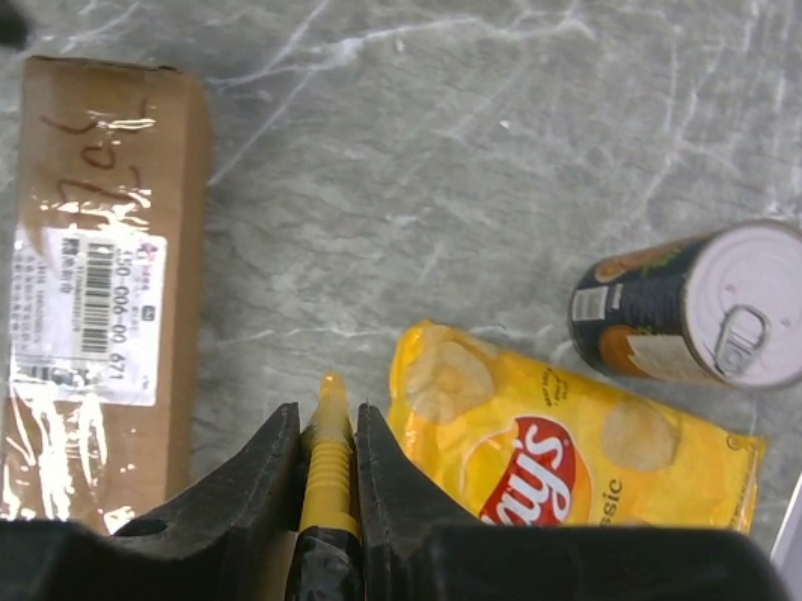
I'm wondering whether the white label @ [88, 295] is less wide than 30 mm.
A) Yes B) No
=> B
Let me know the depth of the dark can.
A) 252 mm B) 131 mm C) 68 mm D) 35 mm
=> A
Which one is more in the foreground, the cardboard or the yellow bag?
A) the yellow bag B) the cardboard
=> B
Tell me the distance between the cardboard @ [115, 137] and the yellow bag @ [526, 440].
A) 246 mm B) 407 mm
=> A
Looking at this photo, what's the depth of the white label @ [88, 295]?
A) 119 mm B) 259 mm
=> B
